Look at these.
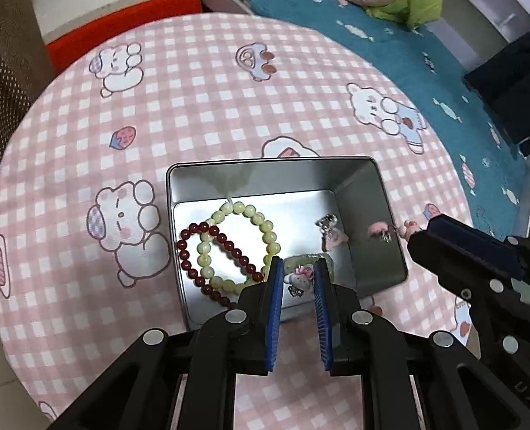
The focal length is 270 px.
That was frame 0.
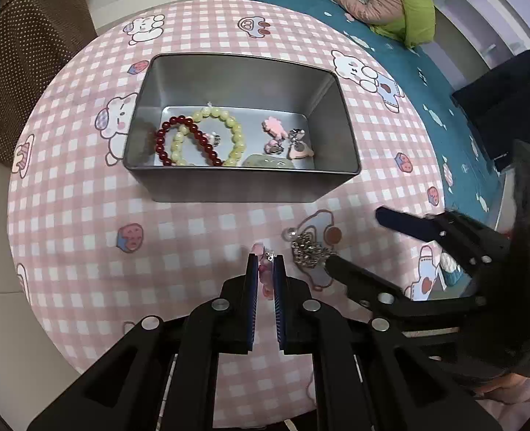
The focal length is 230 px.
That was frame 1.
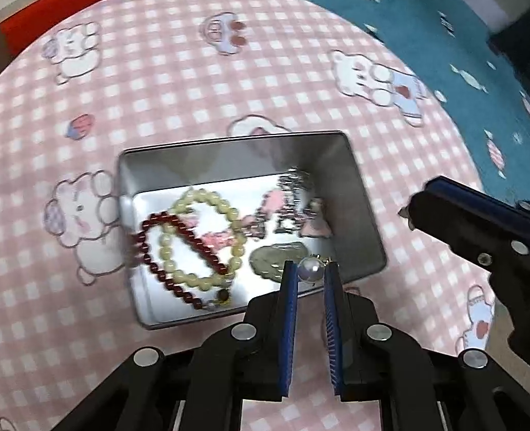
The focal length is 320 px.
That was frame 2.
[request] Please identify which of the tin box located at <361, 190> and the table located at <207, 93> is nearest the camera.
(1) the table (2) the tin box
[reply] 2
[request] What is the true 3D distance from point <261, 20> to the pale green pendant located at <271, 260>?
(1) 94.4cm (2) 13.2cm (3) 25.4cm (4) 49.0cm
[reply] 3
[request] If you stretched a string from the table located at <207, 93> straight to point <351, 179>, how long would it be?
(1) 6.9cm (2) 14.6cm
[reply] 2
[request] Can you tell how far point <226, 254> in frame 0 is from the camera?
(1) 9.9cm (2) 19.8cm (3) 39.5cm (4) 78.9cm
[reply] 2
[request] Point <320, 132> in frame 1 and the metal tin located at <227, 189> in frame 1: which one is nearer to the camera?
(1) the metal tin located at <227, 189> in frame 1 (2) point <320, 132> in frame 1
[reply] 1
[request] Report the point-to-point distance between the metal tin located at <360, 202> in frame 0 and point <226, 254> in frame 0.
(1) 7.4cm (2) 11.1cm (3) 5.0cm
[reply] 2
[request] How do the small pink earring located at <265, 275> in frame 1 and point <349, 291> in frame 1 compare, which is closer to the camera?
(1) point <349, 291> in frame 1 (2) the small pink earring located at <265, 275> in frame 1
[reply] 1
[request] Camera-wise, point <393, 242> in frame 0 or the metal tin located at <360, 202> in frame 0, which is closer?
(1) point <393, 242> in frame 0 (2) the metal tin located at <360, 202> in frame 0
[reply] 1
